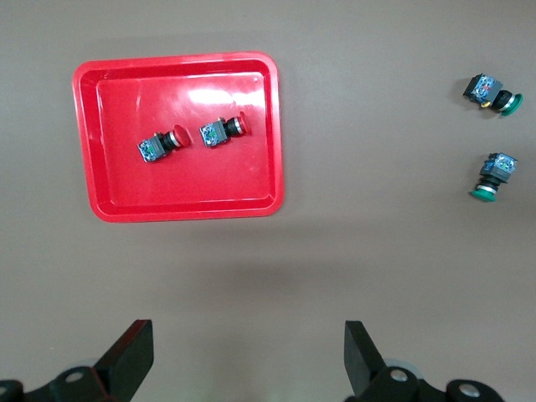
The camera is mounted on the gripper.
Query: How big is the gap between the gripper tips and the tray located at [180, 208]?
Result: Around 44.0 centimeters to the tray.
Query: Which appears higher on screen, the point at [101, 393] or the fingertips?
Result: In the picture, the fingertips appear higher than the point at [101, 393].
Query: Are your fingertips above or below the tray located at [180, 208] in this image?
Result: In the image, the fingertips are below the tray located at [180, 208].
